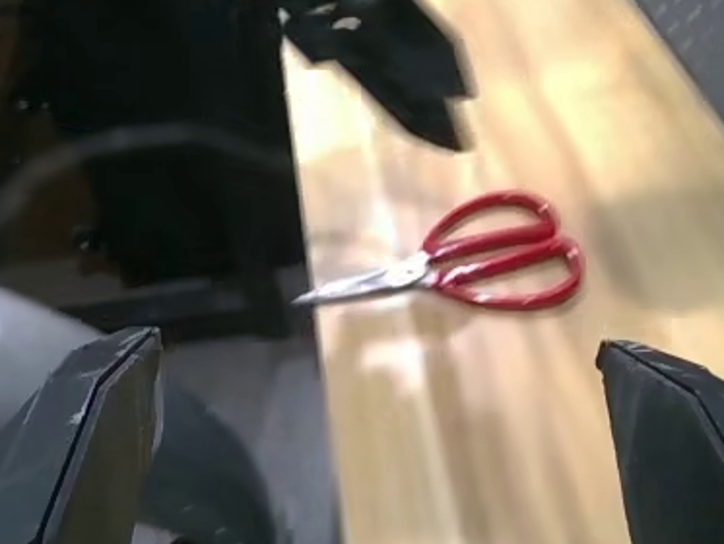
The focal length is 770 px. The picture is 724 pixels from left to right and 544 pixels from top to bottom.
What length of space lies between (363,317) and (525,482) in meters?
0.13

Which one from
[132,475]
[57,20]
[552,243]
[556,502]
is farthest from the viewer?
[57,20]

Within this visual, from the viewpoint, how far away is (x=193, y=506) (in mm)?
495

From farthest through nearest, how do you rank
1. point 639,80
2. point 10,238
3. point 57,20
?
point 10,238
point 57,20
point 639,80

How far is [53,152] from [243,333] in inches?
25.04

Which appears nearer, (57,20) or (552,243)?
(552,243)

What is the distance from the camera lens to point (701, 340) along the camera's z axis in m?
0.41

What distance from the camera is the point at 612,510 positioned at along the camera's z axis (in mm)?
349

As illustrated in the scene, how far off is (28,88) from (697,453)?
3.280ft

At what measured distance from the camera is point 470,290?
1.457 ft

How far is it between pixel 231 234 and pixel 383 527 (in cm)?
68.8

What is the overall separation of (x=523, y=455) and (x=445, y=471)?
0.126ft

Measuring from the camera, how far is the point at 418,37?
39.5 centimetres

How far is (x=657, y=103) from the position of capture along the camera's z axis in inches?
21.76

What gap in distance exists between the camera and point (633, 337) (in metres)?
0.41

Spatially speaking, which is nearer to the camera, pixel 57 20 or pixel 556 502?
pixel 556 502

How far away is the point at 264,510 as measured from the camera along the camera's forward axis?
56.4cm

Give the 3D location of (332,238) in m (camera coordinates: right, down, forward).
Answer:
(-0.019, -0.020, 0.474)

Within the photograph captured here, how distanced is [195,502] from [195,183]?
66.7 centimetres

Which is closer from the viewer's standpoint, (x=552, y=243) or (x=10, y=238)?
(x=552, y=243)

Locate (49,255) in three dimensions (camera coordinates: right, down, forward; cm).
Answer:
(-54.4, -2.8, 130.0)

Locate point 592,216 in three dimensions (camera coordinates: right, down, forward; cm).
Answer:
(14.0, -3.3, 47.9)

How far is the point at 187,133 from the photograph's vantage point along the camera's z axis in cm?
100.6
